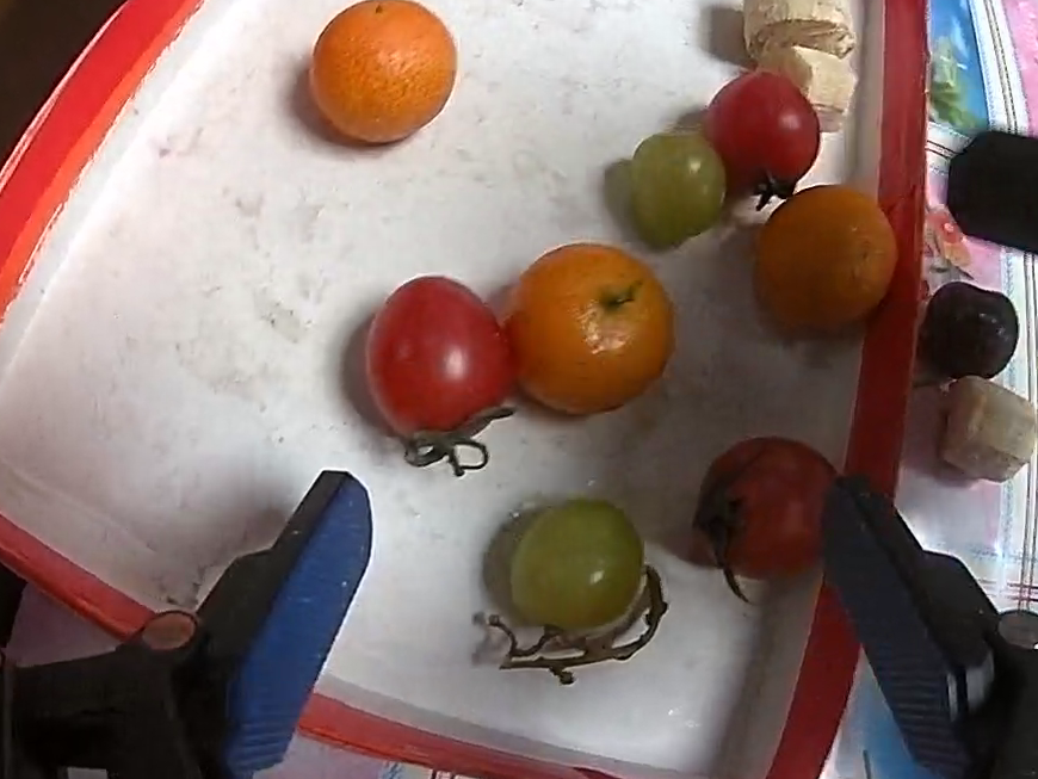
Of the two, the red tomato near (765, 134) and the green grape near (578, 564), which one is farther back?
red tomato
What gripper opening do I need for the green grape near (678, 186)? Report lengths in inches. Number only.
0.9
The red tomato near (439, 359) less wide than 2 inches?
Yes.
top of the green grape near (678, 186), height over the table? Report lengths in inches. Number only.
0.9
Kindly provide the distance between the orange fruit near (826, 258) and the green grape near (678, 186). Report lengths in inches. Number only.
1.5
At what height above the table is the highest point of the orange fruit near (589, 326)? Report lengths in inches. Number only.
1.3
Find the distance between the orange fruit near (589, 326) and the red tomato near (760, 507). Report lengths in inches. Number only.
1.9
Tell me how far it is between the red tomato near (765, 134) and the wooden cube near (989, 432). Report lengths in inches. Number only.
3.7
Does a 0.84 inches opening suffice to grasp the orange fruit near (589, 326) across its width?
No.
